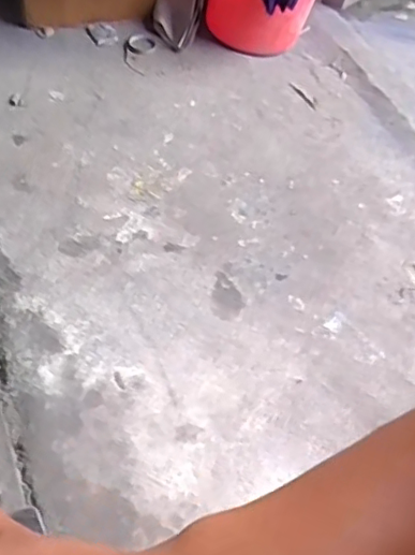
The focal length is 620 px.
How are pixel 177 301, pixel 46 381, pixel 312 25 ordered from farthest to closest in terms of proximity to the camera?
pixel 312 25, pixel 177 301, pixel 46 381

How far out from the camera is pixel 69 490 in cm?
100.4

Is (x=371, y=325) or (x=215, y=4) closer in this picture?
(x=371, y=325)

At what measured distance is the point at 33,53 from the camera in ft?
5.59

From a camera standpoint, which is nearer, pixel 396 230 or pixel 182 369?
pixel 182 369

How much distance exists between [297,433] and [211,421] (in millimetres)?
160

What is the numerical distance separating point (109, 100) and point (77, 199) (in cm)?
37.9

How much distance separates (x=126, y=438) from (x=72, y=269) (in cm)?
39.1

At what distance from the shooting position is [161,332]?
1206mm

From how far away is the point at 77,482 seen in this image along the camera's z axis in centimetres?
101.0

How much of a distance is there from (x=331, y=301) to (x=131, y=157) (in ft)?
1.95

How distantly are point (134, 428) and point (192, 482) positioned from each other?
0.435 feet

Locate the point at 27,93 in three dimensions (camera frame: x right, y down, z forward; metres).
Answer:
(-0.478, -0.487, 1.595)

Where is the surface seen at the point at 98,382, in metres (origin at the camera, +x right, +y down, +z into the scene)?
(-0.200, 0.191, 1.114)

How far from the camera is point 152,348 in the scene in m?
1.18

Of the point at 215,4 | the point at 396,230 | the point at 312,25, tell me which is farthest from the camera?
the point at 312,25

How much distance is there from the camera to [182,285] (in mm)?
1288

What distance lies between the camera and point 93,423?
3.484 feet

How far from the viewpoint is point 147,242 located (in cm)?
133.7

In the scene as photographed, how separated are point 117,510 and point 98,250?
54.5 centimetres

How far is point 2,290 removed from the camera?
4.000ft

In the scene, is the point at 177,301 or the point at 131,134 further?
the point at 131,134

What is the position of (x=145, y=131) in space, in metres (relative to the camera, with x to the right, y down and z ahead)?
(-0.159, -0.370, 1.553)
